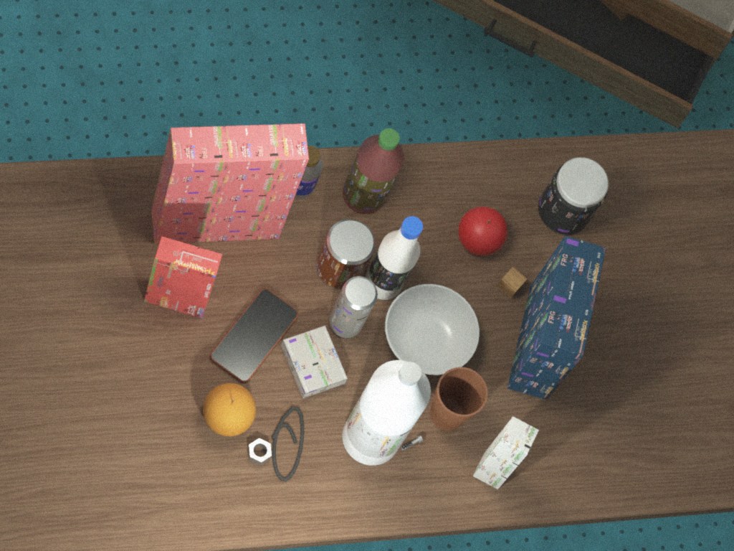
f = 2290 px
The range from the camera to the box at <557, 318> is 3.34 metres.
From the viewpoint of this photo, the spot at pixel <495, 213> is 3.55 metres away.
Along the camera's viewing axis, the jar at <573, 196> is 3.51 metres out.
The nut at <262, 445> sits 3.40 metres from the camera.
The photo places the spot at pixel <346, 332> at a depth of 3.47 metres.
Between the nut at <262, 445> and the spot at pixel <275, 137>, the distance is 0.47 metres.
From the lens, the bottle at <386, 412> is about 3.21 metres away.
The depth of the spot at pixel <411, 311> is 3.52 metres.
